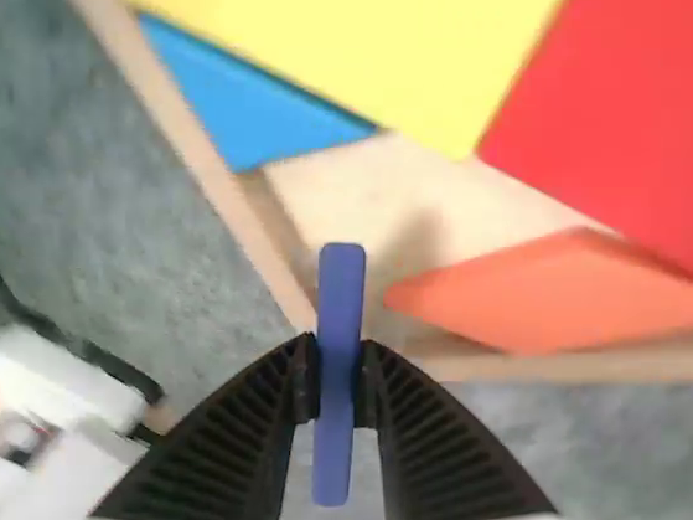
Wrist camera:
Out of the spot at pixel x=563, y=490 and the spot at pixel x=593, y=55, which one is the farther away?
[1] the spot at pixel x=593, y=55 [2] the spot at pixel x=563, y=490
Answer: [2]
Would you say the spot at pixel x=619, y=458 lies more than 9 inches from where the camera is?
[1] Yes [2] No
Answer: [2]
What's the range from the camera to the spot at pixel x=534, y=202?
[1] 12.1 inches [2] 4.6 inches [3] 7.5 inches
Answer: [2]
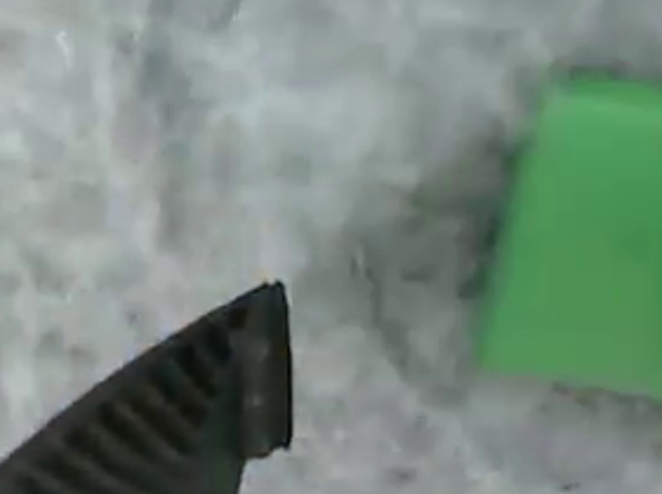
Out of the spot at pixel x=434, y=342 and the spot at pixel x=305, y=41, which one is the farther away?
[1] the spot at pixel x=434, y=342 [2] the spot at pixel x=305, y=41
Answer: [1]
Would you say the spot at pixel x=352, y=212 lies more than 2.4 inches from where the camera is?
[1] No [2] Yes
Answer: [2]
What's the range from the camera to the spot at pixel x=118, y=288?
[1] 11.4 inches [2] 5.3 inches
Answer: [2]
